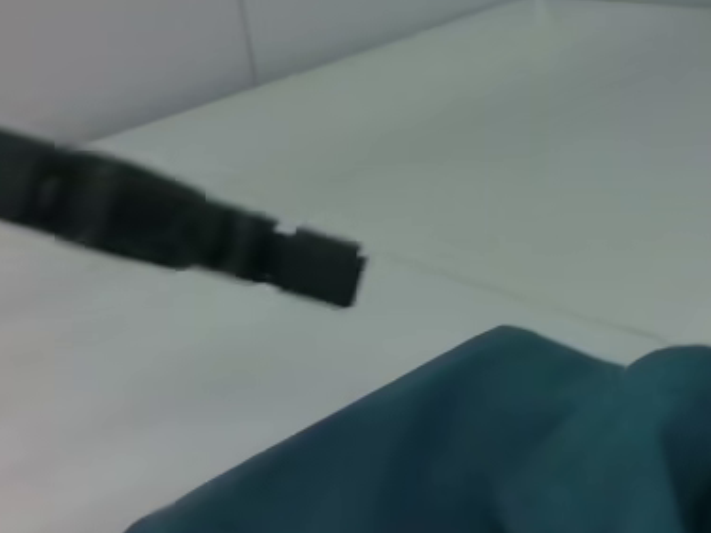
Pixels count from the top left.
How far does the camera sit from the surface at (332, 149)? -> 878 millimeters.
Any idea how far the surface at (483, 93) is from the surface at (10, 518)? -> 605 millimeters.
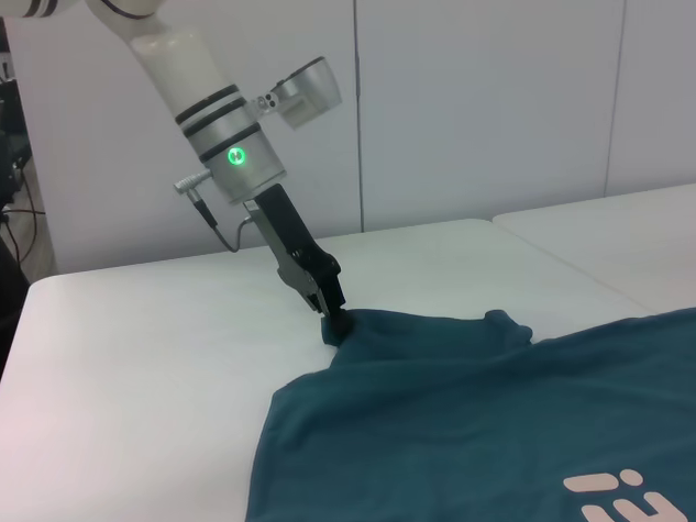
How far does the camera sit from the surface at (549, 115)? -> 949 millimeters.
Any idea how far the surface at (639, 489) is from the surface at (75, 353)? -> 481 millimeters.
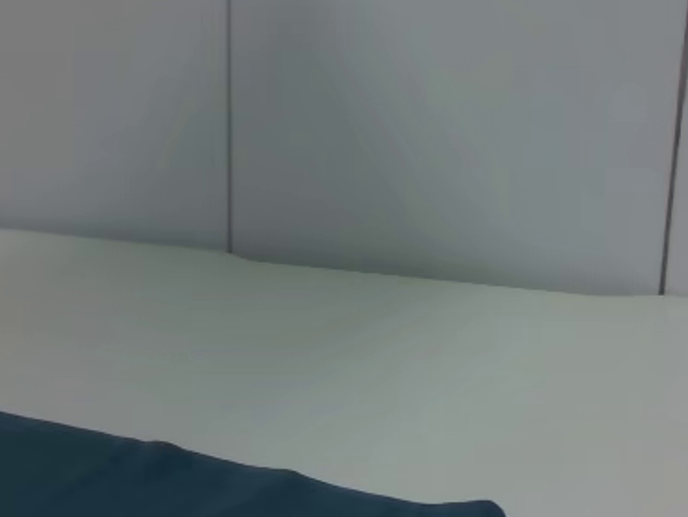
How far does the camera sit from the surface at (133, 84)? -> 1018 millimeters.
Any idea how far the surface at (462, 351) is from the surface at (82, 336)? -> 272 millimeters.
